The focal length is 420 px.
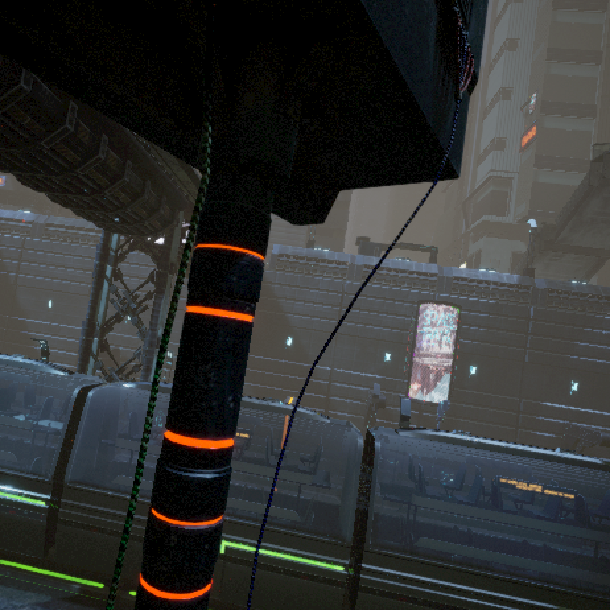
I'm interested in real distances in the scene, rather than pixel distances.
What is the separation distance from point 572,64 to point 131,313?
54542 mm

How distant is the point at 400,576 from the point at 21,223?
3390 cm

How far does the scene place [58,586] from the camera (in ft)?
38.0

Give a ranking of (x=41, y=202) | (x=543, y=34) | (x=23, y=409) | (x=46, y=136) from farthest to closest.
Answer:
(x=543, y=34)
(x=41, y=202)
(x=23, y=409)
(x=46, y=136)

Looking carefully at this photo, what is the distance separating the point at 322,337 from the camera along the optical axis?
1145 inches

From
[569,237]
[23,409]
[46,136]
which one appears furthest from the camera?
[569,237]

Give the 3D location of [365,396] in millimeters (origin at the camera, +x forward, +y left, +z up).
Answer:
(28390, -3838, -6131)

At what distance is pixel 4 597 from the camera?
1079 centimetres

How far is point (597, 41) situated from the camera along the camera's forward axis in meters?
48.7

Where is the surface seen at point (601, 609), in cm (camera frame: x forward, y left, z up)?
(1068, -701, -729)

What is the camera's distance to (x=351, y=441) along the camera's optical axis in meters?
13.0

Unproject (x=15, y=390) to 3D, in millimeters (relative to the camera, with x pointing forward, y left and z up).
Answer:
(13501, 9918, -2925)

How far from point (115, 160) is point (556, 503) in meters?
14.4

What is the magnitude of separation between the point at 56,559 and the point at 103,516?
196 cm

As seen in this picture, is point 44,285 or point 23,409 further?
point 44,285

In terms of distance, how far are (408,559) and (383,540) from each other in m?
2.65

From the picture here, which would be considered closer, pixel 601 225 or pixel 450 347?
pixel 450 347

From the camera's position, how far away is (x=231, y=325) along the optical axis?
148 cm

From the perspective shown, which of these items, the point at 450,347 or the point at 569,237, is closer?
the point at 450,347

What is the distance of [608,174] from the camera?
2680 cm

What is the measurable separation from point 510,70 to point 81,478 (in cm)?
5890

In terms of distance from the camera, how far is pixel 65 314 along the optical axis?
2954 centimetres

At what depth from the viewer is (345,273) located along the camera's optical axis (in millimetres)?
29817
